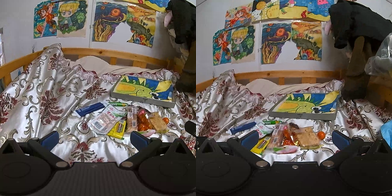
Looking through the camera, the wooden bed rail at pixel (105, 53) is about 0.836 meters away.
Looking through the camera, the white wall at pixel (78, 43) is about 0.856 meters away.
Looking through the camera, the dark blue slim packet at pixel (89, 109) is about 0.463 meters away.
Looking through the camera, the spot at pixel (178, 140) is about 0.076 meters away.
Looking through the camera, the spot at pixel (112, 76) is about 0.756 meters away.
Looking through the camera, the barcode at pixel (97, 125) is about 0.401 meters away.
In the comparison between the spot at pixel (19, 46) and the spot at pixel (117, 121), the closer to the camera is the spot at pixel (117, 121).
